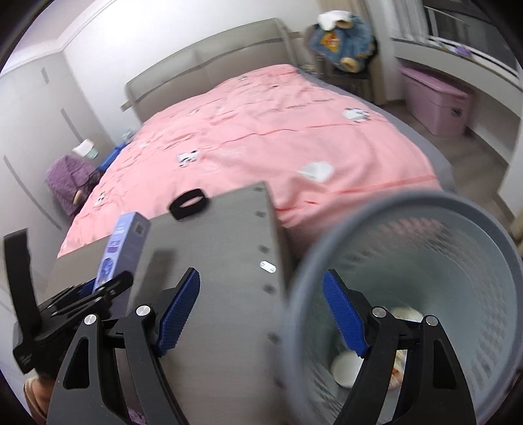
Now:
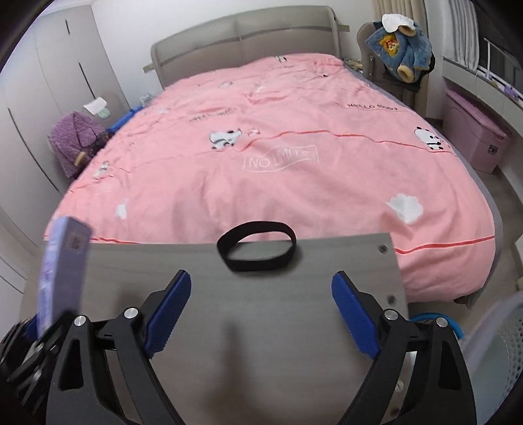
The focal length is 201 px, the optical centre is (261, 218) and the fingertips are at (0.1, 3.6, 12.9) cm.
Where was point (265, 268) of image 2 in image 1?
[191, 213]
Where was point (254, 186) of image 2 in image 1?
[205, 183]
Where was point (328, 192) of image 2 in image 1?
[251, 174]
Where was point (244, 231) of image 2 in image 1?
[182, 200]
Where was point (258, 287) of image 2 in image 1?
[187, 223]
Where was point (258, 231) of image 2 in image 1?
[189, 198]
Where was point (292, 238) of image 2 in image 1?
[203, 194]
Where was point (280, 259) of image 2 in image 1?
[196, 204]
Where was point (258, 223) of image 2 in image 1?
[187, 192]
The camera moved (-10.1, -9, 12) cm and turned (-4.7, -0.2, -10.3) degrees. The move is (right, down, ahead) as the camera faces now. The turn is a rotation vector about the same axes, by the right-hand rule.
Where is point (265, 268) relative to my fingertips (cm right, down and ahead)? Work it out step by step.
Same point in image 1: (191, 213)
Lens distortion: small
Corrected for the turn = (191, 213) rotated by (4.7, 0.2, 10.3) degrees = (195, 184)
Shift in y = 184 - 268 = -84 px
Pixels from centre = 184 - 218 = -34 px
Depth = (focal length * move down - pixels from centre * move ahead) / shift = (201 * (-9) - (-34) * 12) / (-84) = (-1809 - (-408)) / (-84) = -1401 / (-84) = 16.7 cm
Right of the camera = (x - centre x) * depth / focal length = (265 - 261) * 16.7 / 201 = 0.3 cm
Down from the camera = (y - centre y) * depth / focal length = (268 - 218) * 16.7 / 201 = 4.2 cm
From the fingertips = (right, down, depth) - fingertips = (0.3, 4.2, 16.7) - (0.1, 3.6, 12.9) = (0.2, 0.6, 3.8) cm
Would closing now pinch that exact spot? no
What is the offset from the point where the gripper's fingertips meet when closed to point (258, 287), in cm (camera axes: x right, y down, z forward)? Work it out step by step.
Same point in image 1: (187, 223)
Lens distortion: small
Corrected for the turn = (187, 223) rotated by (4.7, 0.2, 10.3) degrees = (189, 193)
Shift in y = 193 - 287 = -94 px
Pixels from centre = 193 - 218 = -25 px
Depth = (focal length * move down - pixels from centre * move ahead) / shift = (201 * (-9) - (-25) * 12) / (-94) = (-1809 - (-300)) / (-94) = -1509 / (-94) = 16.1 cm
Right of the camera ≈ -0.3 cm
Down from the camera ≈ 5.7 cm
From the fingertips = (right, down, depth) - fingertips = (-0.3, 5.7, 16.1) - (0.1, 3.6, 12.9) = (-0.4, 2.1, 3.2) cm
Would closing now pinch that exact spot? no
